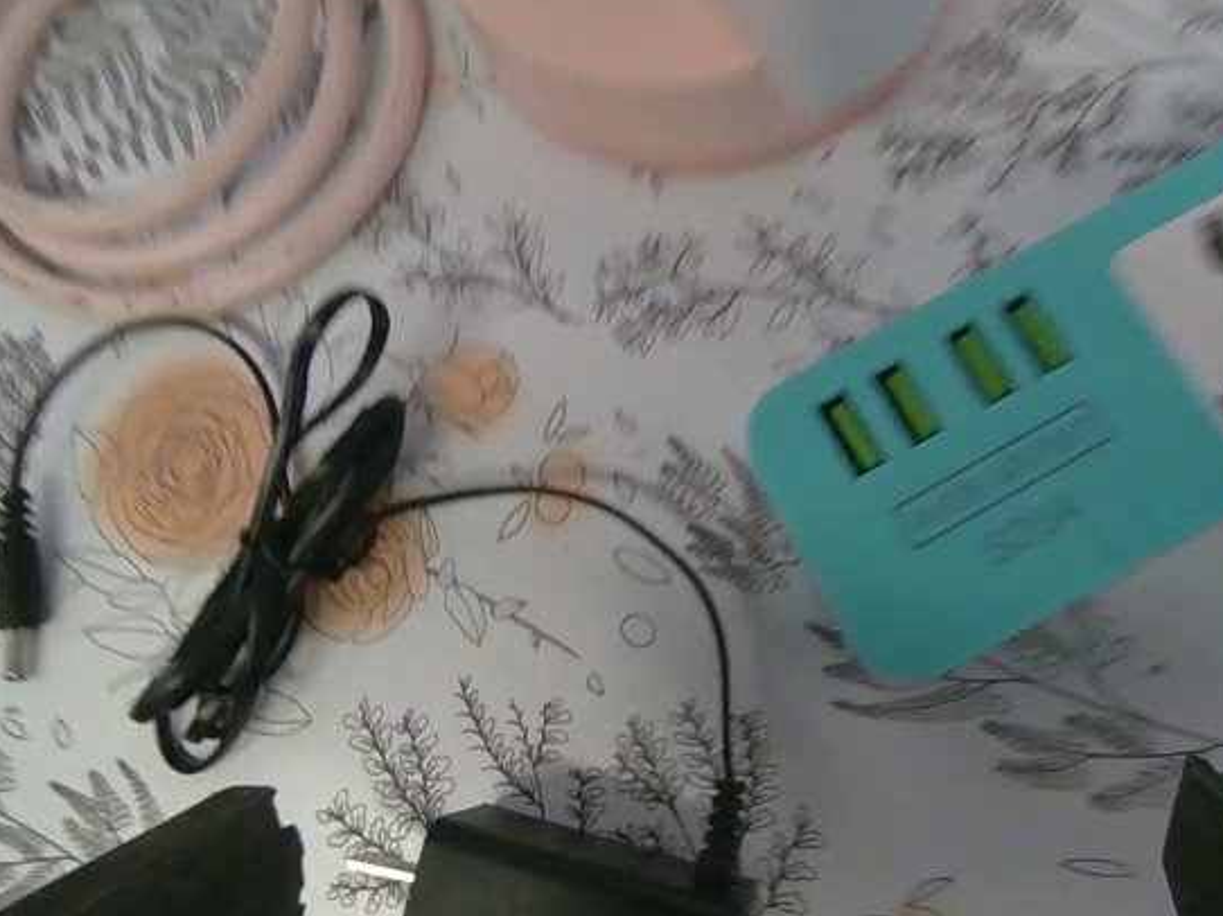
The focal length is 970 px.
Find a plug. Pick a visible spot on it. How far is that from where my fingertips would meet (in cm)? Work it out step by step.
Where the fingertips would meet: pixel (754, 838), depth ~ 9.5 cm
Plug: pixel (16, 599), depth ~ 18.0 cm
Forward = object depth - fingertip depth = 18.0 - 9.5 = 8.5 cm
Right of the fingertips ~ -13.6 cm
Down from the fingertips ~ -1.4 cm
Total distance = sqrt(forward**2 + right**2 + down**2) = sqrt(8.5**2 + (-13.6)**2 + (-1.4)**2) = 16.1 cm
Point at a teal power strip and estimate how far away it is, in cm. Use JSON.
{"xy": [1027, 438], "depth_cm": 13.9}
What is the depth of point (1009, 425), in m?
0.14
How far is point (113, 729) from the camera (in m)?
0.18
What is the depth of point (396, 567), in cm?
17.8
